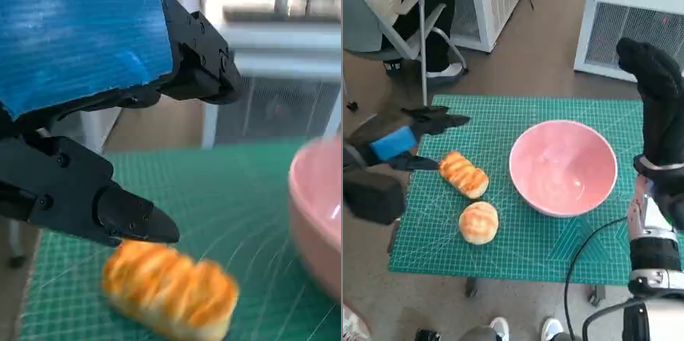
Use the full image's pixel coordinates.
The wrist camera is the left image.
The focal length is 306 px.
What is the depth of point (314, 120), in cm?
120.9
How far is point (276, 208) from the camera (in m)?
0.36
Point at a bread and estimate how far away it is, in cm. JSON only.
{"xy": [169, 291], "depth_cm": 21.1}
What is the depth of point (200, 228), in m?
0.33
